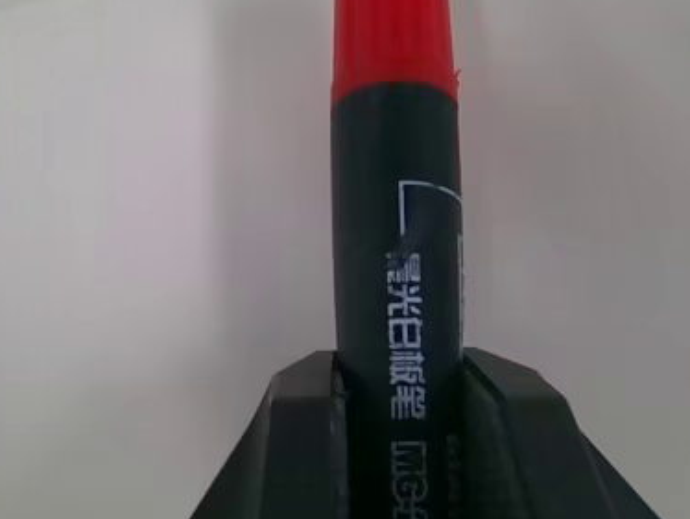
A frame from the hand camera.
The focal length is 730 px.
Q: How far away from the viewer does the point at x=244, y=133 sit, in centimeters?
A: The point at x=244, y=133 sits about 12.2 centimeters away.
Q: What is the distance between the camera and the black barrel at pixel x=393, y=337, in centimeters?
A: Around 8.5 centimeters.
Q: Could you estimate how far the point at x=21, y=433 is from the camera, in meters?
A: 0.110 meters or so.
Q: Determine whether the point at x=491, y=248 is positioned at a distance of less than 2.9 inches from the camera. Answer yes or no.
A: no
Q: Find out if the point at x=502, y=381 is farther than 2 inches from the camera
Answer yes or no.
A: yes
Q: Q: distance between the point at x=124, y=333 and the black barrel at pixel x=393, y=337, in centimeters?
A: Somewhere around 5.0 centimeters.
